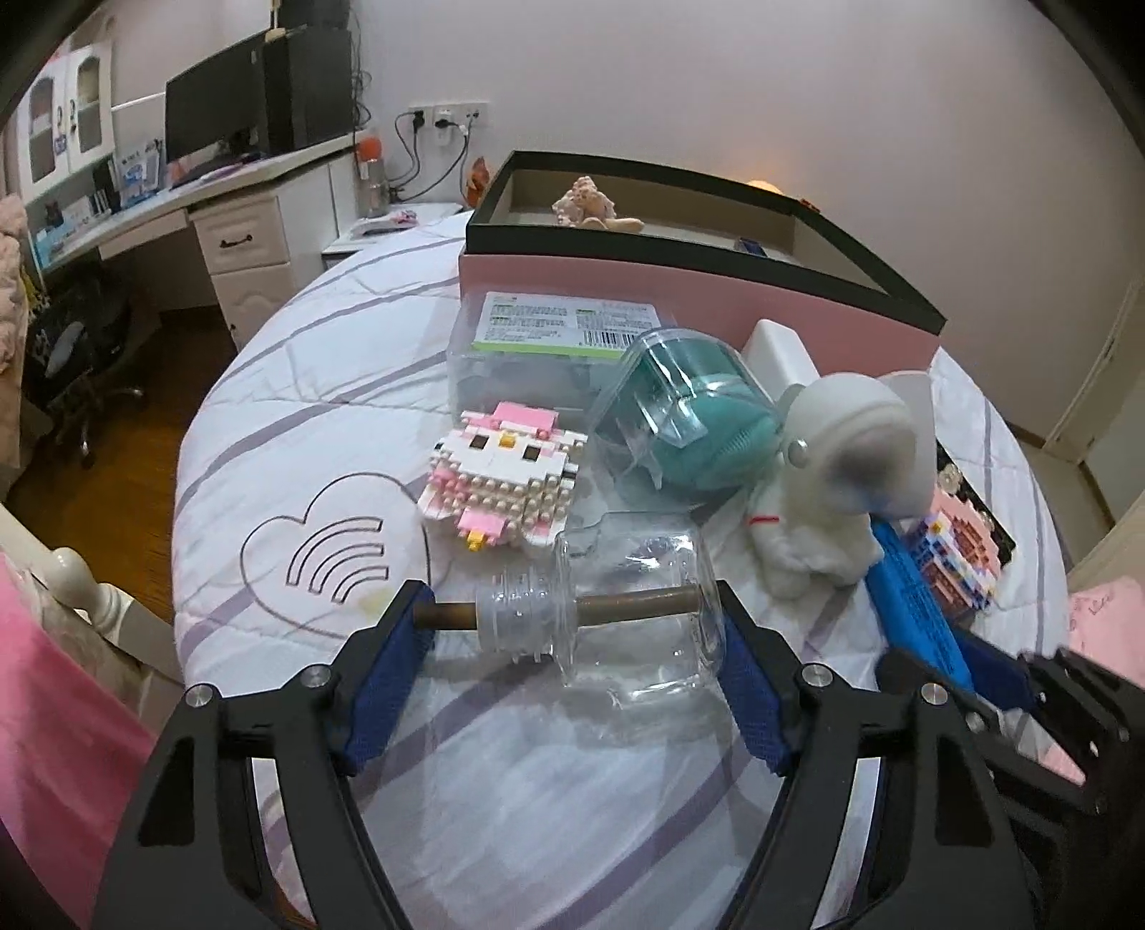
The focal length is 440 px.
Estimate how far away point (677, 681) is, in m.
0.10
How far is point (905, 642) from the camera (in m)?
0.11
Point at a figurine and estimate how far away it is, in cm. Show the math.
Pixel: (502, 476)
Edge pixels: (430, 460), (572, 496)
Span in pixels = sqrt((572 - 430)^2 + (496 - 460)^2) = 146 px
Physical span: about 4.2 cm
Depth = focal length * physical span / span in pixels = 440 * 4.2 / 146 = 12.7 cm
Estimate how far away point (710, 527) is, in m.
0.14
